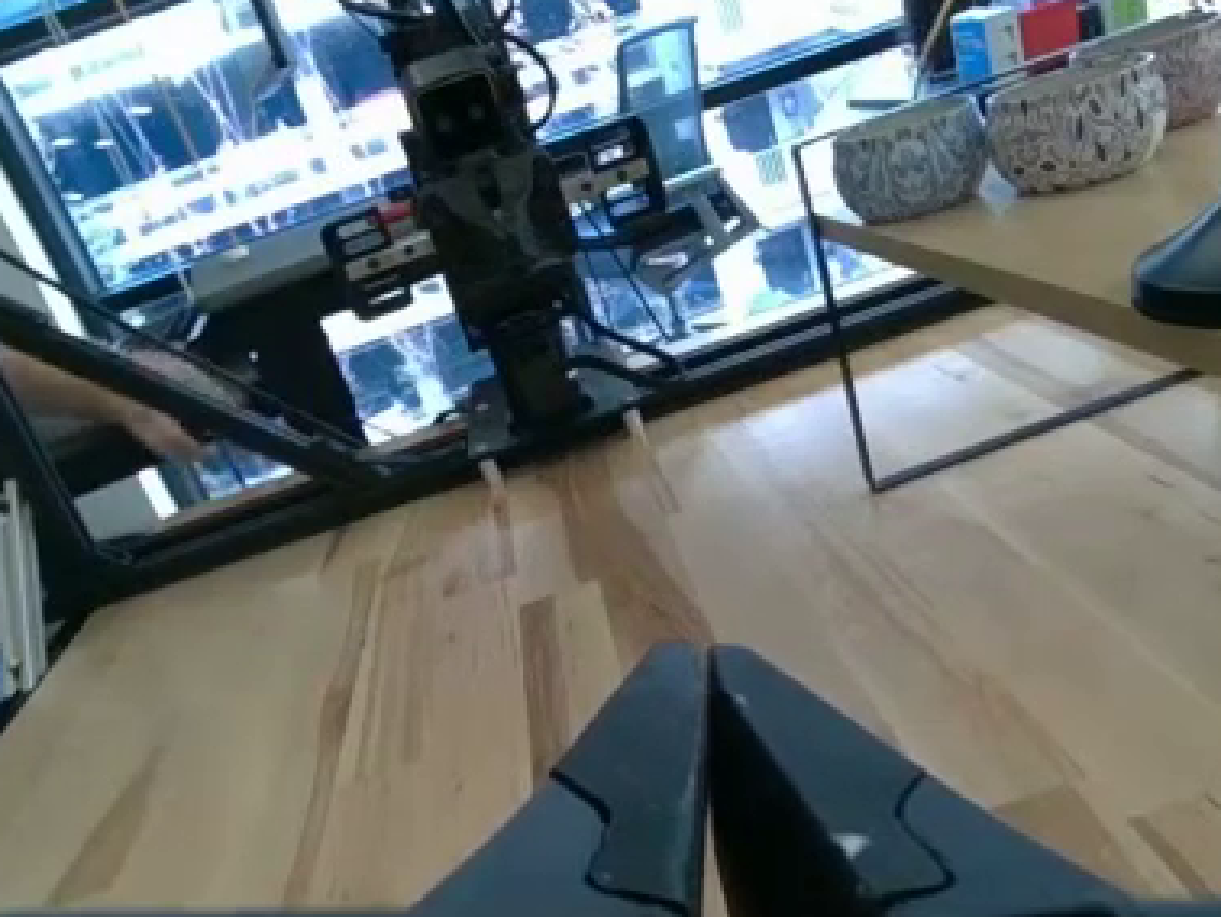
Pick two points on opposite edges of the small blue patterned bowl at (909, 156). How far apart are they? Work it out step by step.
Real size ~ 6.2 cm
Edge pixels: (837, 186), (984, 137)
Size in the image = sqrt((984 - 837)**2 + (186 - 137)**2) = 155 px
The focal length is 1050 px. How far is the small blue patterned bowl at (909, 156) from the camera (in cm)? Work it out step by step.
Distance from the camera = focal length * real size / size in the image = 1050 * 6.2 / 155 = 42.0 cm
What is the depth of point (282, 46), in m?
1.113
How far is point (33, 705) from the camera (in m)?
0.646
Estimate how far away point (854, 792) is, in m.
0.071
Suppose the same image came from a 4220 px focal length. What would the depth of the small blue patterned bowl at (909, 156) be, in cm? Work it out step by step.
Distance from the camera = focal length * real size / size in the image = 4220 * 6.2 / 155 = 168.8 cm
